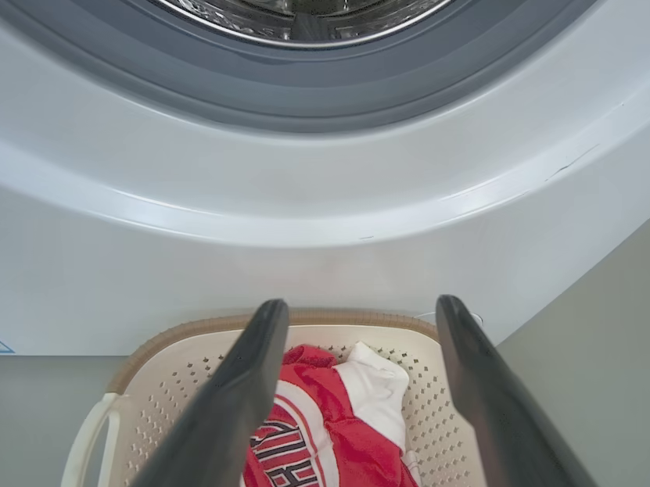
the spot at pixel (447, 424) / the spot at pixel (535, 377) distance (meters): 0.206
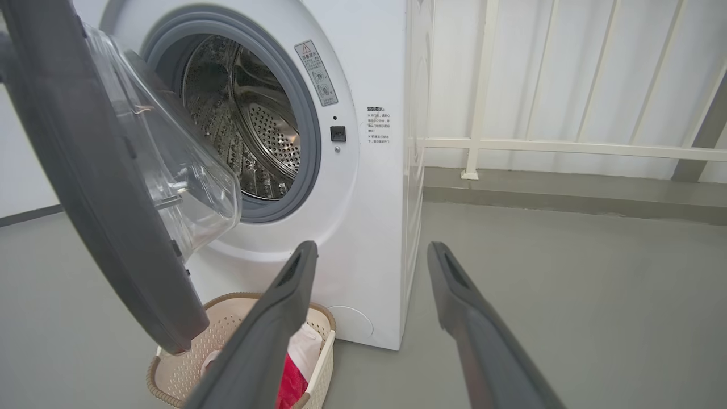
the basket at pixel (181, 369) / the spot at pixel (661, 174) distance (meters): 1.818
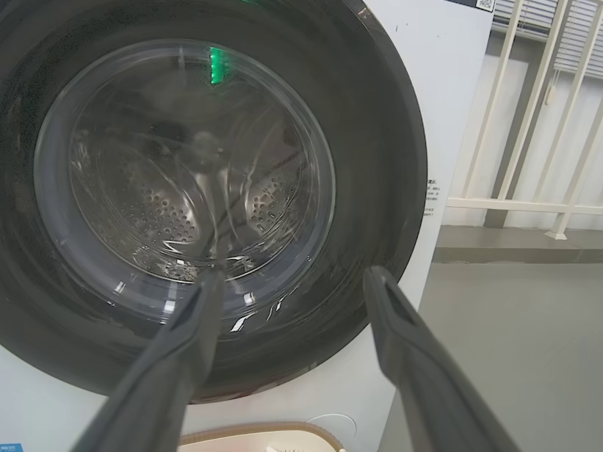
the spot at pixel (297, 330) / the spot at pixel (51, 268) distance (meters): 0.286
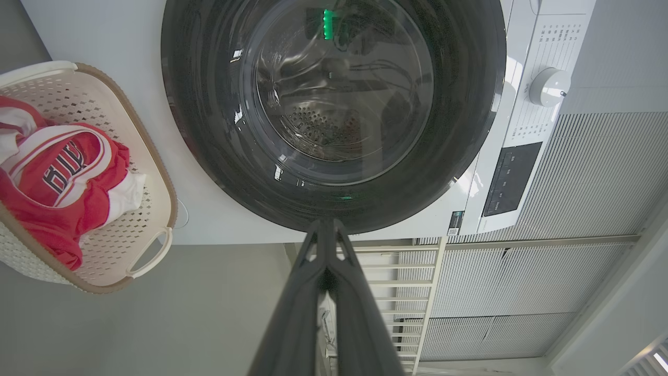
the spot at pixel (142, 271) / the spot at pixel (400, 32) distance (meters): 0.546
